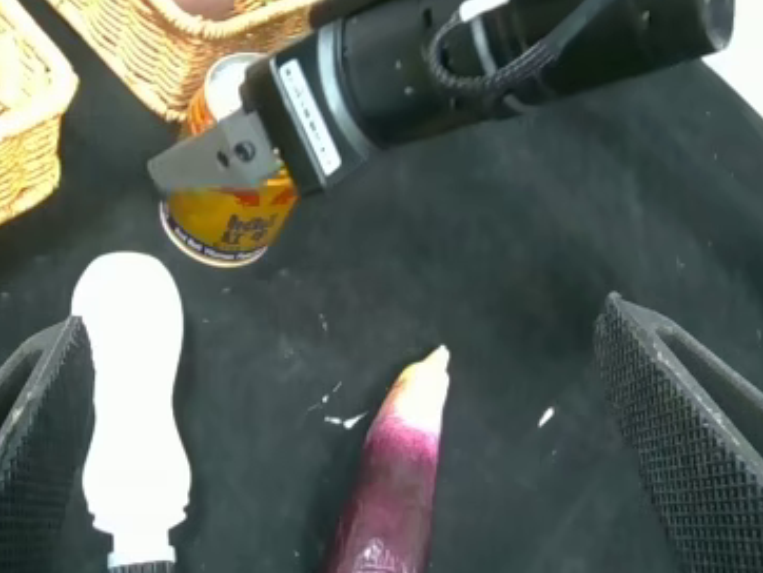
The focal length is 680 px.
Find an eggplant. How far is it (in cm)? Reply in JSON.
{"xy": [378, 548], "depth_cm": 28.1}
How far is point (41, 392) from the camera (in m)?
0.10
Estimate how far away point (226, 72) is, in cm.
29.3
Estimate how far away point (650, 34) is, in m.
0.19
